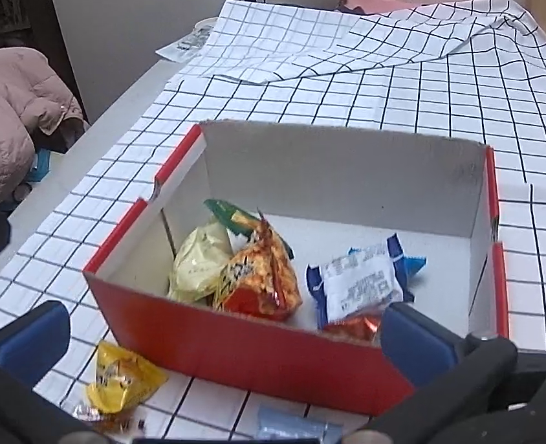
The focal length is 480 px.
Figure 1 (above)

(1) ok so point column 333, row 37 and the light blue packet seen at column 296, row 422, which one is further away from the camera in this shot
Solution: Point column 333, row 37
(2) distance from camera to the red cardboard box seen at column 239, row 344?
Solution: About 0.299 m
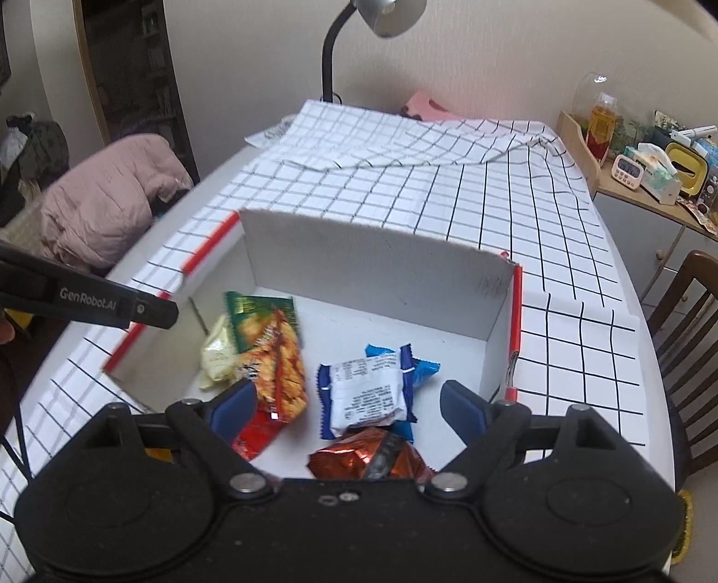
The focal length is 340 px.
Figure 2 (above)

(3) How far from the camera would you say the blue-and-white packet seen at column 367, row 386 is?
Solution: About 0.255 m
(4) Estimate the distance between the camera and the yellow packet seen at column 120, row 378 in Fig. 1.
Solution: About 0.330 m
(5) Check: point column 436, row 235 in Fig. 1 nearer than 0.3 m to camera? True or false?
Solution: False
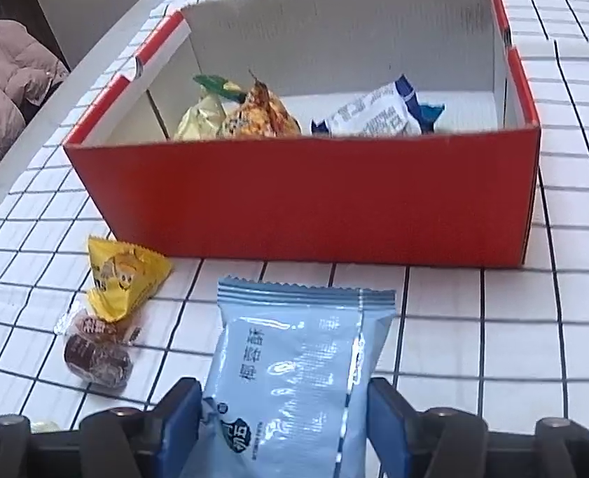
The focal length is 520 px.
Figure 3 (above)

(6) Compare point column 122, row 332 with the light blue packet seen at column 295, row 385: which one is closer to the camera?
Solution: The light blue packet seen at column 295, row 385
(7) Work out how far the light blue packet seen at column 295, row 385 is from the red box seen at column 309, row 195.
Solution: About 0.164 m
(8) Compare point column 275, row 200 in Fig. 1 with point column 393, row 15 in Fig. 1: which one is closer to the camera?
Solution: Point column 275, row 200 in Fig. 1
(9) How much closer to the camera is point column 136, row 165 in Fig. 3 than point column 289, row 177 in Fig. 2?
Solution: 0.300 m
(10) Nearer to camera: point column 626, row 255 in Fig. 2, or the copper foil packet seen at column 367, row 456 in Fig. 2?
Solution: The copper foil packet seen at column 367, row 456 in Fig. 2
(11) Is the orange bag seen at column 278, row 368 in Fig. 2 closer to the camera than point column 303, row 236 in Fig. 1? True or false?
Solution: True
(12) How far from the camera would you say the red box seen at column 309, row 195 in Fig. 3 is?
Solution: About 0.289 m
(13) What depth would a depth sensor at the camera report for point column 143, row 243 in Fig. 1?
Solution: About 0.381 m
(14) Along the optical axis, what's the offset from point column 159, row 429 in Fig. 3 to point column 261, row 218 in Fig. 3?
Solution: About 0.217 m
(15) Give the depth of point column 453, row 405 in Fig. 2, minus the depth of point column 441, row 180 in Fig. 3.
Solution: -0.140 m
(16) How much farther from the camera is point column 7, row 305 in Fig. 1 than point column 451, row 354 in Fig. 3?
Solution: 0.159 m
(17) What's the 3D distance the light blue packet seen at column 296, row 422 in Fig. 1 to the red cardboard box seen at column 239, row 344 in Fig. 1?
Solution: About 0.078 m
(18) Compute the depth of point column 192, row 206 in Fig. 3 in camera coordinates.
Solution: About 0.319 m
